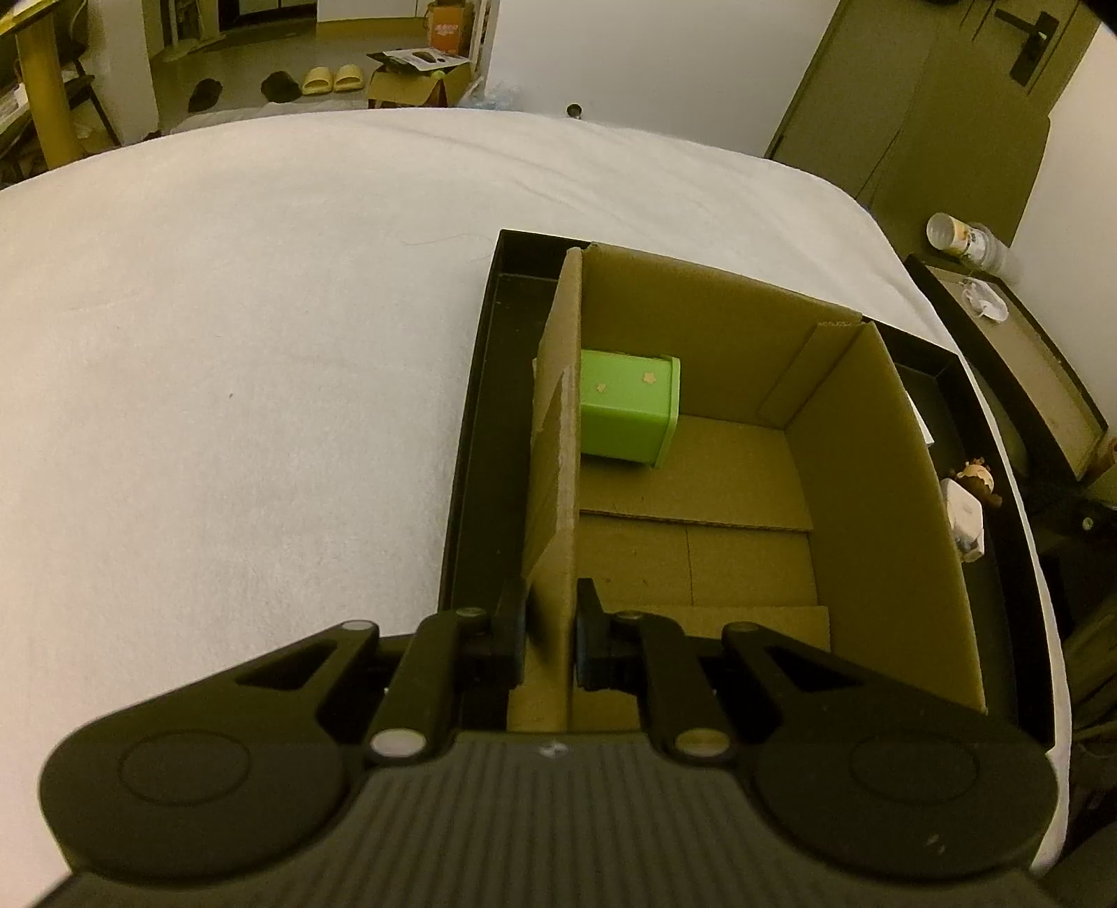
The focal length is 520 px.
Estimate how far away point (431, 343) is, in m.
0.290
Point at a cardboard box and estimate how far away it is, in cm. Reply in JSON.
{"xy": [793, 508], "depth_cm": 25.9}
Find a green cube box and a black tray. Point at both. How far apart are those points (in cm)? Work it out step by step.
Green cube box: pixel (630, 395), depth ≈ 22.2 cm
Black tray: pixel (482, 553), depth ≈ 23.2 cm
Offset in the image plane ≈ 9.5 cm
Depth offset = 23.2 − 22.2 = 1.0 cm
Straight-line distance = √(offset in the image plane² + depth offset²) = √(9.5² + 1.0²) = 9.6 cm
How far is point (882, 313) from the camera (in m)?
0.405
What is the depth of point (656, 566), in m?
0.234
